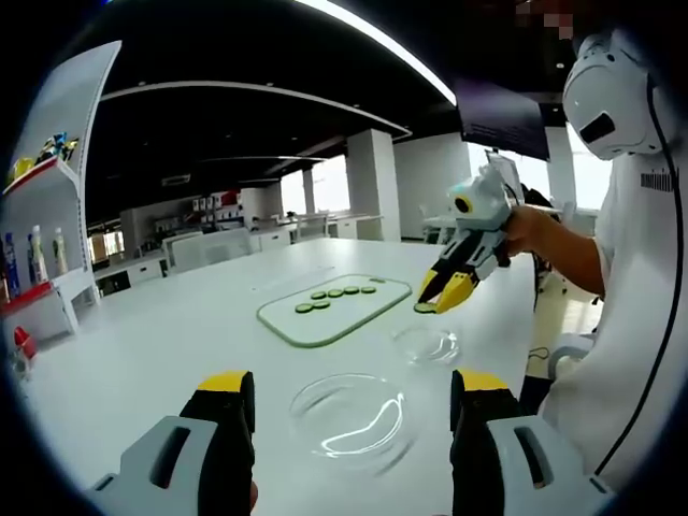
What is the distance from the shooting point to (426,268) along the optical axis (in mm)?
614

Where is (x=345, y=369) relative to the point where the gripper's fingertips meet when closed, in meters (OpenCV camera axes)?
(-0.004, 0.076, 0.124)

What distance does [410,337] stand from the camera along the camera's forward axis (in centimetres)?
30.0

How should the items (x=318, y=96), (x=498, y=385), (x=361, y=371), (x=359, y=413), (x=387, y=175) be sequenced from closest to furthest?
(x=498, y=385), (x=359, y=413), (x=361, y=371), (x=318, y=96), (x=387, y=175)

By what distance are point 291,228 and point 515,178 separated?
8.837 feet

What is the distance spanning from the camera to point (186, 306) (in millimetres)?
454

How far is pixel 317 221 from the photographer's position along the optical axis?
9.870 feet

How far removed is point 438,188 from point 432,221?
2944 mm

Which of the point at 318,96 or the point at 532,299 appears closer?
the point at 532,299

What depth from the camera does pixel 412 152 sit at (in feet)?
16.21

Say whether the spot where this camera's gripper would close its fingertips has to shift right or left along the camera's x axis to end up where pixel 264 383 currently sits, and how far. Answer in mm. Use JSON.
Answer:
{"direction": "left", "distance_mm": 98}

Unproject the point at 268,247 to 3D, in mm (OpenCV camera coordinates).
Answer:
(-985, -171, 2573)

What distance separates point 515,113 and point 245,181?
6335 mm

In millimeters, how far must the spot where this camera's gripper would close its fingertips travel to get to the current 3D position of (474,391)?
74

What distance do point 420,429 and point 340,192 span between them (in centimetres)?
576.3

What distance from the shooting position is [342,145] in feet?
16.63

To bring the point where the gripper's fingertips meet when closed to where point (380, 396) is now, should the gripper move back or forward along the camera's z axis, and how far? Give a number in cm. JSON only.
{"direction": "forward", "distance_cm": 7.6}

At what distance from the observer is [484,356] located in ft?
0.75

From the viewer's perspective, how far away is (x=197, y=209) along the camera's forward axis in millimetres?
4740

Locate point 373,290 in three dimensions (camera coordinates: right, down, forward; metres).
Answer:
(0.046, 0.059, 0.468)

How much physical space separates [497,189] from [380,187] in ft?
14.59

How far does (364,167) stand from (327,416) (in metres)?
4.82

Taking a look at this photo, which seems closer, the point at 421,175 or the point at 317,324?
the point at 317,324

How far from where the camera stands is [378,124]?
404.9 centimetres

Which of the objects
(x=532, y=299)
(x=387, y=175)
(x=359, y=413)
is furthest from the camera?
(x=387, y=175)

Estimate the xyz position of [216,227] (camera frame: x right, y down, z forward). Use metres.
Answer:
(-3.503, -0.906, 5.128)
